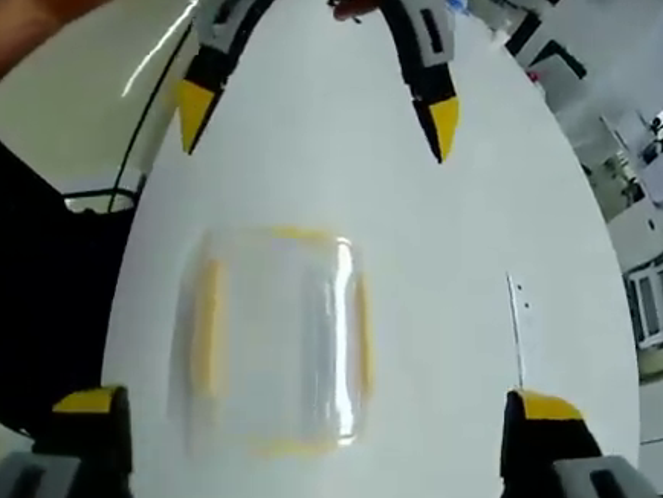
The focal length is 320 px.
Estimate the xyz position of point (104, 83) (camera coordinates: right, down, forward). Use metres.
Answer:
(-1.238, -0.936, 1.283)

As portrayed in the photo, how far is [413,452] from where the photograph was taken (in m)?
0.320

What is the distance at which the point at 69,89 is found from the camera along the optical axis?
3.922ft

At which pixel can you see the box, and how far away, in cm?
(274, 342), 33.3 cm

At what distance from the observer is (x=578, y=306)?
53.3 cm

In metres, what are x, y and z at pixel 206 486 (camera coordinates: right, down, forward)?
(-0.122, 0.241, 0.242)

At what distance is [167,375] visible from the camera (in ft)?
0.925

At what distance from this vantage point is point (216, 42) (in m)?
0.130

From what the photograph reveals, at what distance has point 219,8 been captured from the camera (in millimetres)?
119

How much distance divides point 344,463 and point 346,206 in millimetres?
325

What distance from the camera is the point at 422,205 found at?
48.9 cm

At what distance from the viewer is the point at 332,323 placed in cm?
36.3

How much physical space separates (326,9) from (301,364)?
91.4 centimetres

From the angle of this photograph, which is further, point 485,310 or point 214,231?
point 485,310

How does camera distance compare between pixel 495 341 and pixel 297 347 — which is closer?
pixel 297 347

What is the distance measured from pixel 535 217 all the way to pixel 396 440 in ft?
1.760

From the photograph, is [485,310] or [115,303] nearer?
[115,303]

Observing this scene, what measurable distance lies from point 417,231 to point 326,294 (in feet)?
0.580
